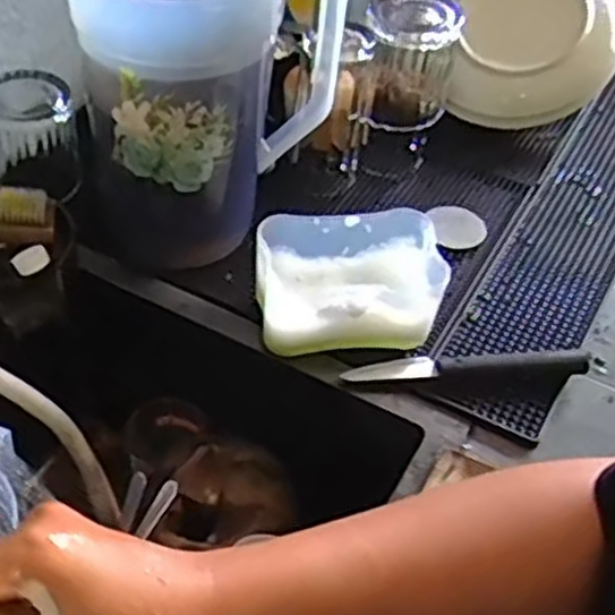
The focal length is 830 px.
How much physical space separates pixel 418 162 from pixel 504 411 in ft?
0.981

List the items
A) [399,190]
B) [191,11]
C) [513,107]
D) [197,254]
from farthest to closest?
1. [513,107]
2. [399,190]
3. [197,254]
4. [191,11]

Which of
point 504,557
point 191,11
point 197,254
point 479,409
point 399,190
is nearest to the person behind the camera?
point 504,557

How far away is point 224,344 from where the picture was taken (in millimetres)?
682

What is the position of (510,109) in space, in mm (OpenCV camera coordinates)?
(206, -201, 928)

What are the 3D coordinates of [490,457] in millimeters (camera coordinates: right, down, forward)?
(136, 114, 634)

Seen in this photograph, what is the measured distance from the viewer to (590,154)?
0.908m

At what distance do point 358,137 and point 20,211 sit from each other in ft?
1.077

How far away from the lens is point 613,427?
0.670 metres

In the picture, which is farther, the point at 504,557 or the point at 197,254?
the point at 197,254

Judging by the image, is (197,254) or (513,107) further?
(513,107)

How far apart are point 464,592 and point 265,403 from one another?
13.93 inches

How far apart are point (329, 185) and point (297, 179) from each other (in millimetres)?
31

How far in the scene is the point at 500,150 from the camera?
0.902 metres

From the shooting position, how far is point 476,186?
2.781ft

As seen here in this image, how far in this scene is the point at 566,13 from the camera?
95.1 cm

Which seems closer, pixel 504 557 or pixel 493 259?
pixel 504 557

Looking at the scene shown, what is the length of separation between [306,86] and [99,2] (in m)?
0.255

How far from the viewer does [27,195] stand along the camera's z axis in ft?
2.253

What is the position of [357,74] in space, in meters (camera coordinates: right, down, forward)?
(0.042, -0.211, 0.806)

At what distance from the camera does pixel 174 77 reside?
1.945ft

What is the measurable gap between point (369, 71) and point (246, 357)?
0.992 feet

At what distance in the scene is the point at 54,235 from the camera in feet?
2.260
